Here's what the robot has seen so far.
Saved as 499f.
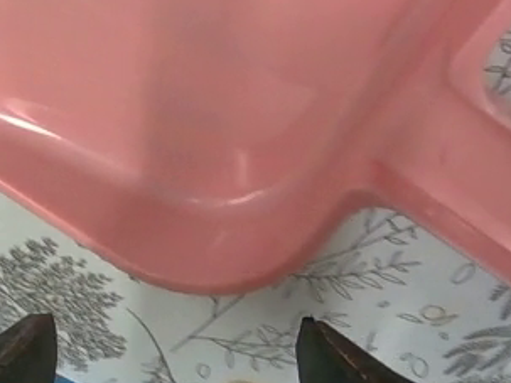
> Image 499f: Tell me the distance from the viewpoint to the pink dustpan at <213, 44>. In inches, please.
about 6.2 inches
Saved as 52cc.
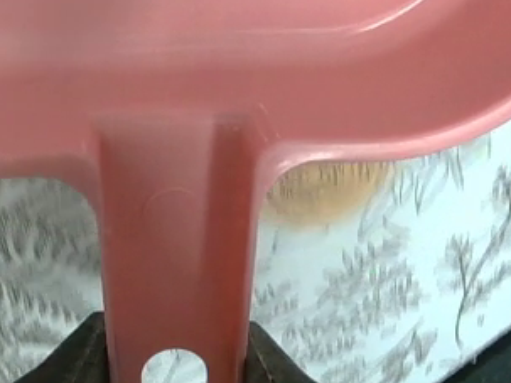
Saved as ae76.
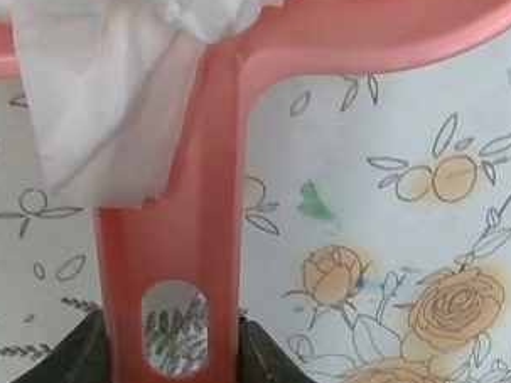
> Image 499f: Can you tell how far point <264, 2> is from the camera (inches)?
about 6.0 inches
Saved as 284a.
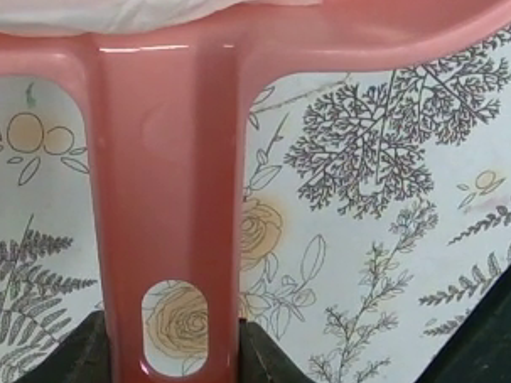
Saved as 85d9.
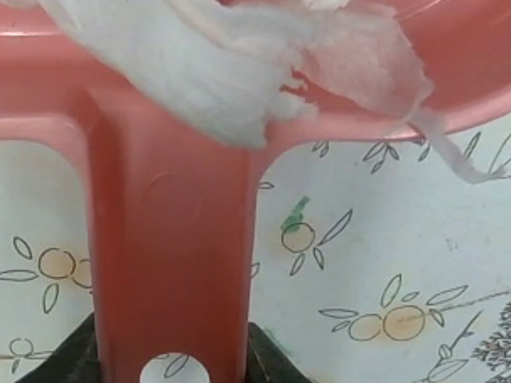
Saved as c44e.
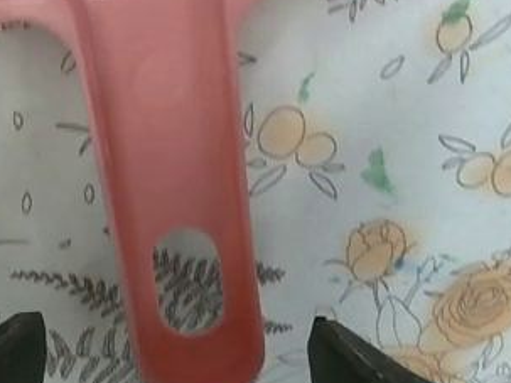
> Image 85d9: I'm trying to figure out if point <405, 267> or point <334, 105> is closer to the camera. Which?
point <334, 105>
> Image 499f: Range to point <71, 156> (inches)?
about 7.0 inches
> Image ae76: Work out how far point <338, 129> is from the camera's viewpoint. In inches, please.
about 6.2 inches
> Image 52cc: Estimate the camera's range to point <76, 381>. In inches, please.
about 3.9 inches
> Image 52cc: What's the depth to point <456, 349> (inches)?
about 9.7 inches
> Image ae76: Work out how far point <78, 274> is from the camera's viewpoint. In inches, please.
about 6.5 inches
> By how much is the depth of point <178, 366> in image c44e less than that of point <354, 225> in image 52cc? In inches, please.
2.5 inches
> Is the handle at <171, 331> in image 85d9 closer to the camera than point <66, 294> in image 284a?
yes
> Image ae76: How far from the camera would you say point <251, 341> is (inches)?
about 4.9 inches
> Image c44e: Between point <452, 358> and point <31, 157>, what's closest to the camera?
point <31, 157>
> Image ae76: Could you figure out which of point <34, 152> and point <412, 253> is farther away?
point <412, 253>
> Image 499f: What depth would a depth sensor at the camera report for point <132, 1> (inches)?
about 6.1 inches
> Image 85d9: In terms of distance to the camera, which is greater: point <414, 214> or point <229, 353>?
point <414, 214>
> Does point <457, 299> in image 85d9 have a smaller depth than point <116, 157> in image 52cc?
no
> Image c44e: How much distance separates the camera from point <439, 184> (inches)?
about 6.8 inches
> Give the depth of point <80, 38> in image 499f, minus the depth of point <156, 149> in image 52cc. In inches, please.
2.0 inches
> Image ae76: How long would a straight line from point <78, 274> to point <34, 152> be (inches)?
about 1.4 inches
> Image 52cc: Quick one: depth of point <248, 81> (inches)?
about 4.7 inches
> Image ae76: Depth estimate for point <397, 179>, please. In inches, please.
about 6.5 inches
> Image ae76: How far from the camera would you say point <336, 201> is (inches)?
about 6.6 inches
